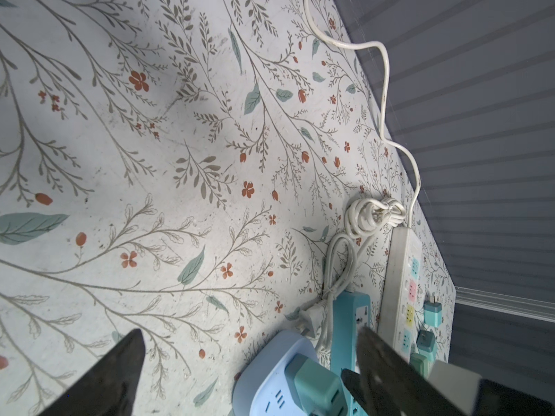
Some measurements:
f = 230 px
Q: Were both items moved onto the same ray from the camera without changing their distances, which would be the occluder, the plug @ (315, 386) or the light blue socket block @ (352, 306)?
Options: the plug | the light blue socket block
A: the plug
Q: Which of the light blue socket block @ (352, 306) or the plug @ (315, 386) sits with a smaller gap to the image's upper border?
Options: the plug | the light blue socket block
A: the light blue socket block
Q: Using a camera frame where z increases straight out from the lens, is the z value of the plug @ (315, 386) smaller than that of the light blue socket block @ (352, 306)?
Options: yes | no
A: yes
